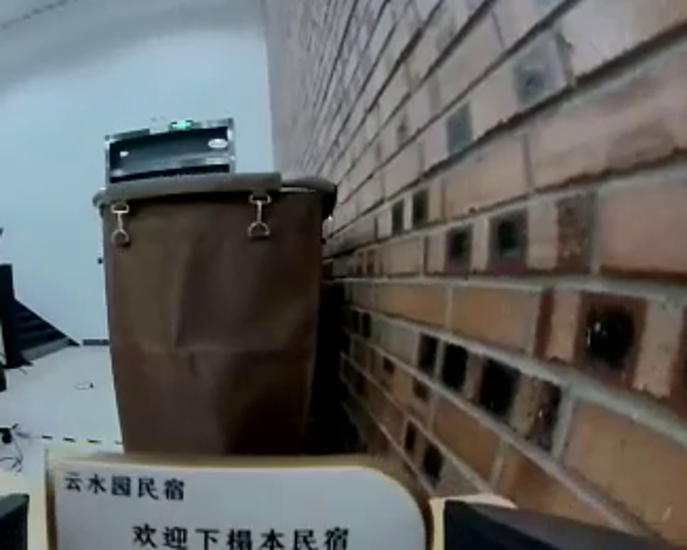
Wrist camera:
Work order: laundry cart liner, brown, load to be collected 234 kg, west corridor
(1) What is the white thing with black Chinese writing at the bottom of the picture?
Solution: A sign or placard
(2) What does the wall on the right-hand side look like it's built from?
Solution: Bricks with mortar joints
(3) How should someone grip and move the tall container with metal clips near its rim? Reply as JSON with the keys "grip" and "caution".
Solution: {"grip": "hold the sturdy rim with both hands", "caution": "don't pull on the metal clips, and avoid scraping it along the wall"}
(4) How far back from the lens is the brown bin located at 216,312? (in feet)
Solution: 1.5 feet
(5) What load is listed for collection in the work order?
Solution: 234 kg
